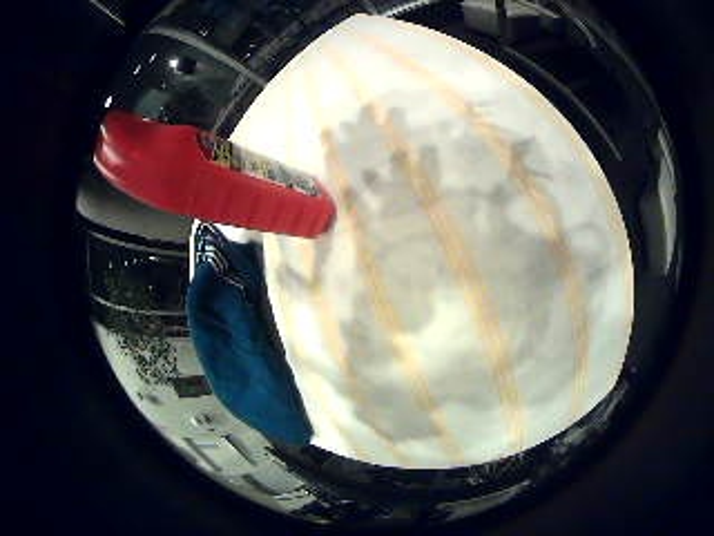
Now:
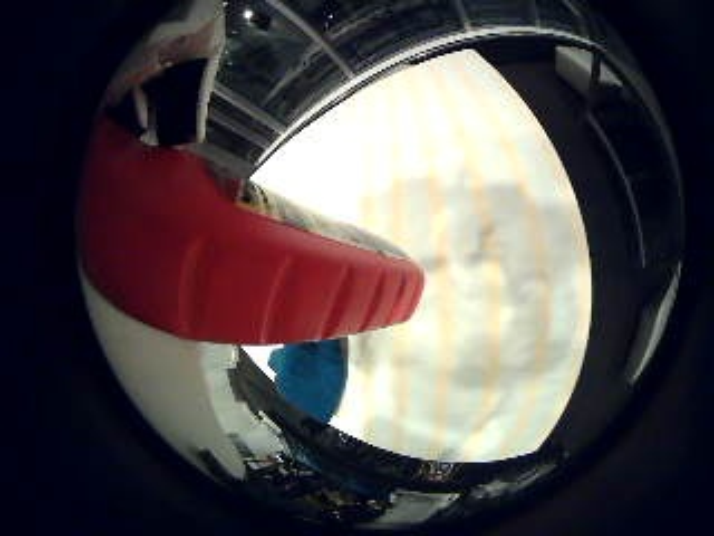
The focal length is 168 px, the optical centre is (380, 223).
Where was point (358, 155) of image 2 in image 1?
[261, 130]
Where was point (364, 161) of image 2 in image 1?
[265, 131]
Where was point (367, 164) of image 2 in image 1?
[267, 132]
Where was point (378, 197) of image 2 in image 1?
[274, 150]
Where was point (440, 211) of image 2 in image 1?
[326, 123]
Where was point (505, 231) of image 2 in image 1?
[397, 100]
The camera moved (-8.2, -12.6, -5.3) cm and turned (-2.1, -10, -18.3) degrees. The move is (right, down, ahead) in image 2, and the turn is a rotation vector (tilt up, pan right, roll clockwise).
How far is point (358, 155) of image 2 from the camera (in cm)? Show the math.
Same point in image 1: (261, 130)
Lens distortion: too large to triangulate
Depth ≈ 37.7 cm
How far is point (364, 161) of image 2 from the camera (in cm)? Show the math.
Same point in image 1: (265, 131)
Lens distortion: too large to triangulate
Depth ≈ 35.8 cm
